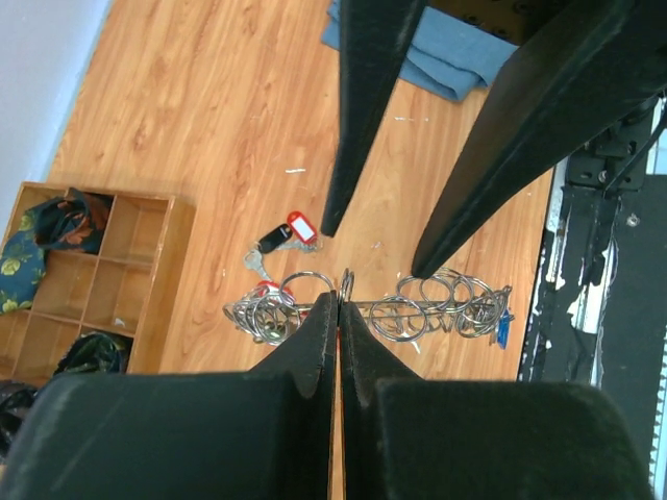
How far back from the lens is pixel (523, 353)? 40.6 centimeters
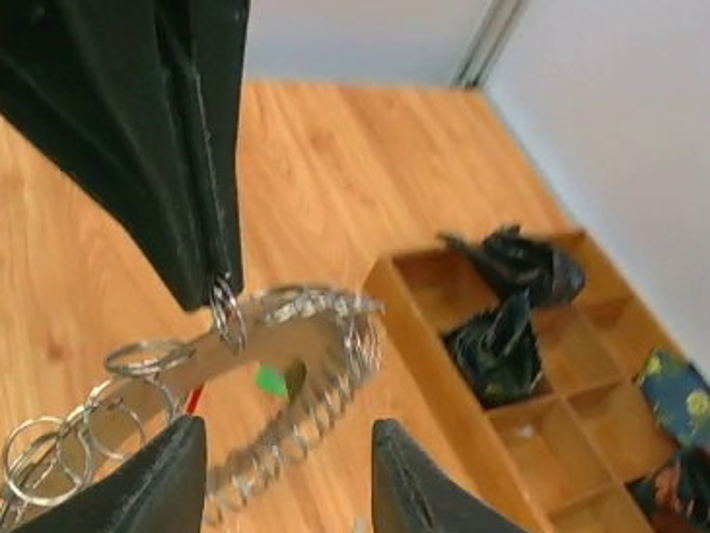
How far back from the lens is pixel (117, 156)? 18.2 centimeters
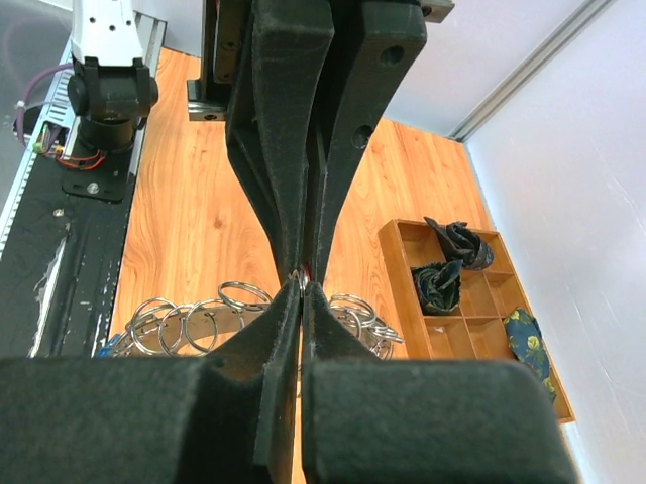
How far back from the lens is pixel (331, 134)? 14.0 centimeters
